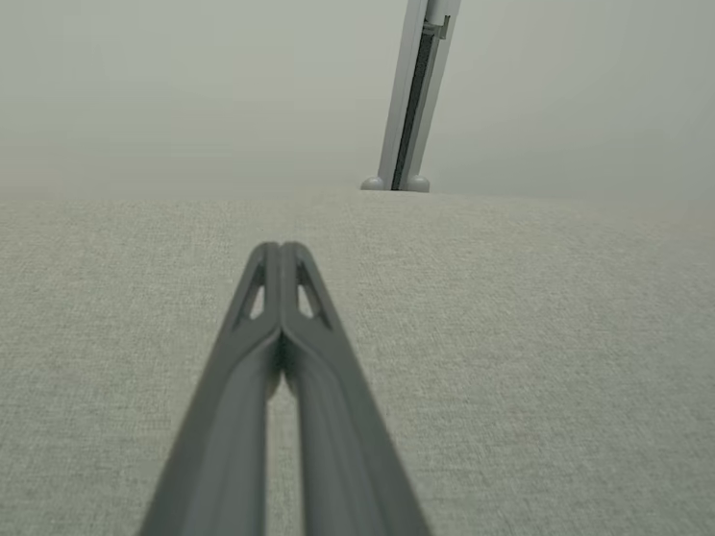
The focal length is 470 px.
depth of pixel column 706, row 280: 0.390 meters
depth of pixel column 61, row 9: 0.576 meters
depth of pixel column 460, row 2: 0.692 meters
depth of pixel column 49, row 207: 0.369 meters
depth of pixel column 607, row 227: 0.458 meters
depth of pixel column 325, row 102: 0.728 meters
